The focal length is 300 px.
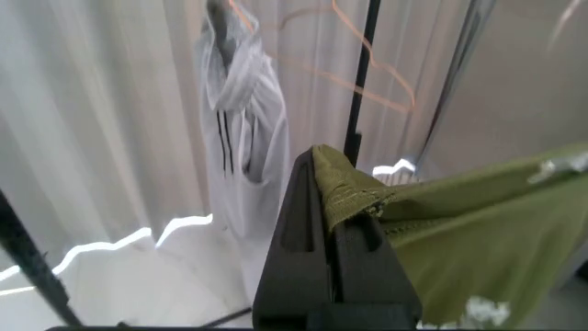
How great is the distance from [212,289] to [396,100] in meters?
1.273

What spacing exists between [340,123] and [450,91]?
621mm

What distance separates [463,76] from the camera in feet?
4.801

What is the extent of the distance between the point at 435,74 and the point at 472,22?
303mm

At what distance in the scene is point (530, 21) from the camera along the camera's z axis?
116.4 centimetres

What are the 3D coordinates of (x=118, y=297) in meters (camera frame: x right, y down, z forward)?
(-0.666, 0.503, 1.138)

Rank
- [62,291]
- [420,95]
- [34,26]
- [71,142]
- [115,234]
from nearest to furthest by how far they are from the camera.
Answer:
[62,291]
[34,26]
[71,142]
[115,234]
[420,95]

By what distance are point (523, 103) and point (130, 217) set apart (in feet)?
5.772

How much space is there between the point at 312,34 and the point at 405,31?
0.485 m

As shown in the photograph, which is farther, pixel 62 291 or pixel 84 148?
pixel 84 148

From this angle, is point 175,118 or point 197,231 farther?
point 197,231

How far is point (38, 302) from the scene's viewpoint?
110.7 centimetres

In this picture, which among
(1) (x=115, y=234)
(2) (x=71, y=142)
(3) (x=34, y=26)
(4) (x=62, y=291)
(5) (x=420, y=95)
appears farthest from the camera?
(5) (x=420, y=95)

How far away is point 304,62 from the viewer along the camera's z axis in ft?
4.101

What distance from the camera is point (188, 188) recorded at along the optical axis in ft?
4.451

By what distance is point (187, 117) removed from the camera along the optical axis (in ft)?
3.829

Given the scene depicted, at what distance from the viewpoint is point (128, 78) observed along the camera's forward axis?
1.009 m

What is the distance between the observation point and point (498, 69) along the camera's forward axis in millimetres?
1301

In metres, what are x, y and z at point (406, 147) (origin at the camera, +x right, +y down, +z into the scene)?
(0.721, -0.120, 1.866)

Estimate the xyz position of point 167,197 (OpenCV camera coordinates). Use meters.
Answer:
(-0.556, 0.137, 1.341)

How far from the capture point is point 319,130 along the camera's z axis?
147.3 cm

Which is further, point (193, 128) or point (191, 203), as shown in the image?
point (191, 203)

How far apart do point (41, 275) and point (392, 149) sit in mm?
1676
